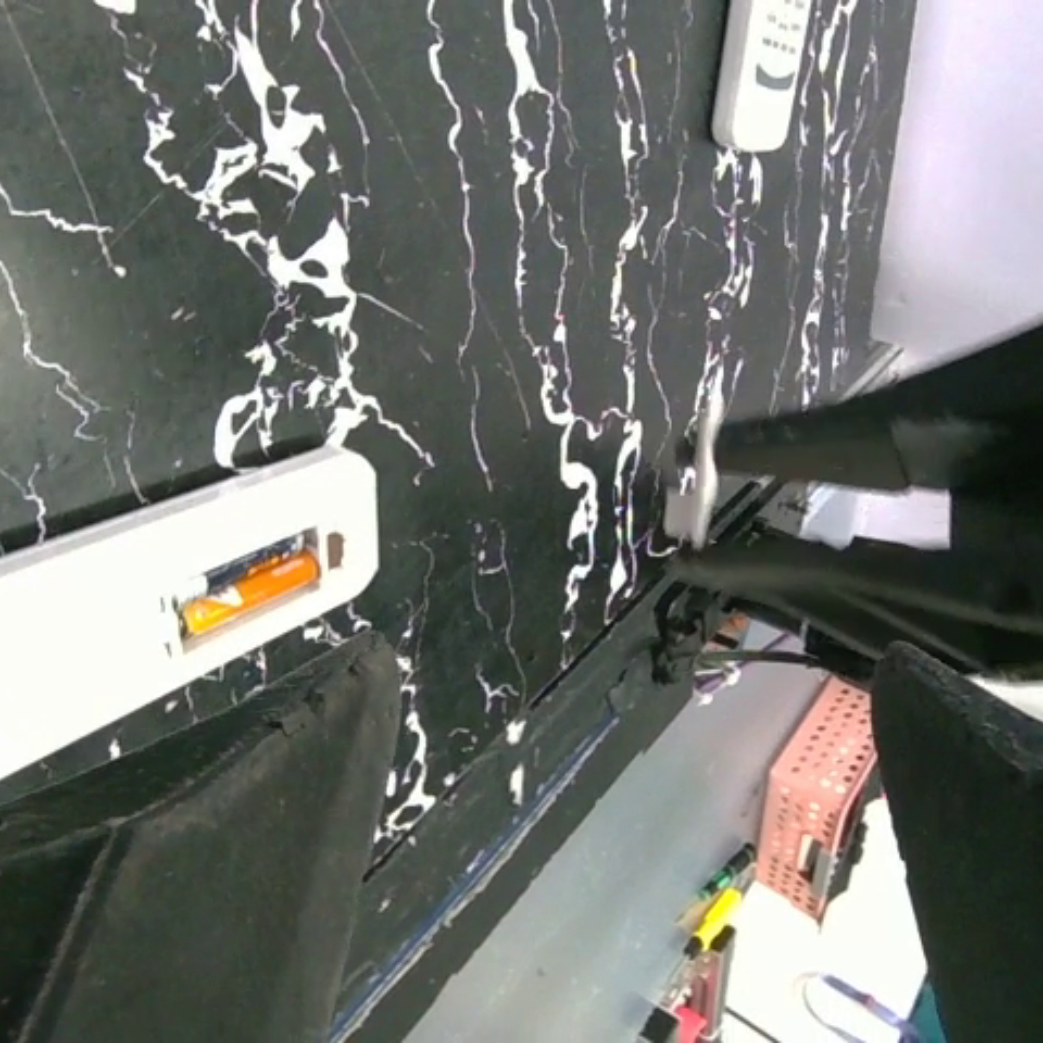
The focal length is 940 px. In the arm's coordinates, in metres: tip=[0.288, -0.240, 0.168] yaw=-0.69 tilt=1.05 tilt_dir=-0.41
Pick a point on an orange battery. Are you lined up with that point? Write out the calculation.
Orange battery: pixel (287, 574)
Going straight down, the gripper lands at: (62, 401)
Gap right in the picture ≈ 0.031 m
Gap up in the picture ≈ -0.064 m
Picture right, in the arm's axes = (cos(yaw), sin(yaw)) = (cos(-0.69), sin(-0.69)) = (0.771, -0.637)
Picture up, in the arm's axes = (-sin(yaw), cos(yaw)) = (0.637, 0.771)
Move = gap right · picture right + gap up · picture up = 0.031 · (0.771, -0.637) + (-0.064) · (0.637, 0.771) = (-0.017, -0.069) m
Goal = tip + move = (0.288, -0.240) + (-0.017, -0.069) = (0.271, -0.309) m
Distance to move = √((-0.017)² + (-0.069)²) = 0.071 m
Lined up (within 0.02 m)? 0.071 ≥ 0.02, so no
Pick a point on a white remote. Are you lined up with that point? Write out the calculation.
White remote: pixel (755, 98)
Going straight down, the gripper lands at: (62, 401)
Gap right in the picture ≈ 0.318 m
Gap up in the picture ≈ 0.009 m
Picture right, in the arm's axes = (cos(yaw), sin(yaw)) = (cos(-0.69), sin(-0.69)) = (0.771, -0.637)
Picture up, in the arm's axes = (-sin(yaw), cos(yaw)) = (0.637, 0.771)
Move = gap right · picture right + gap up · picture up = 0.318 · (0.771, -0.637) + 0.009 · (0.637, 0.771) = (0.251, -0.196) m
Goal = tip + move = (0.288, -0.240) + (0.251, -0.196) = (0.539, -0.436) m
Distance to move = √(0.251² + (-0.196)²) = 0.318 m
Lined up (within 0.02 m)? 0.318 ≥ 0.02, so no
